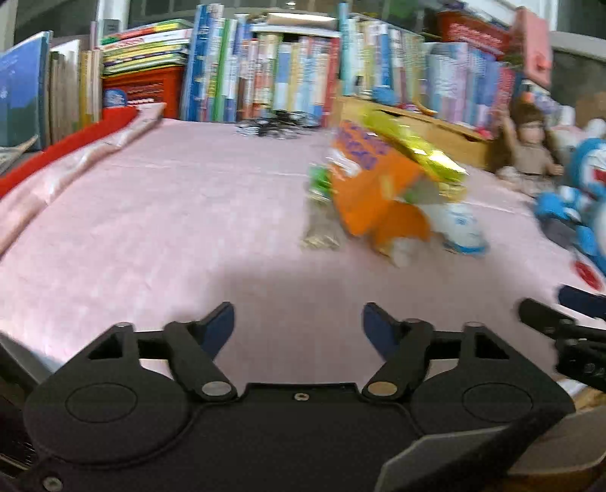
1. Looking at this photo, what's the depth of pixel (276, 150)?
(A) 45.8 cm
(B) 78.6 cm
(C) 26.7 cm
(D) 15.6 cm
(A) 45.8 cm
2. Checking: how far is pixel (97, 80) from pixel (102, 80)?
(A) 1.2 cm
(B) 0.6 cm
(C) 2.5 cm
(C) 2.5 cm
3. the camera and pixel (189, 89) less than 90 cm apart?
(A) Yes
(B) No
(A) Yes
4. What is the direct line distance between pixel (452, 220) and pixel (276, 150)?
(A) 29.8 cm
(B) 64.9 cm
(A) 29.8 cm
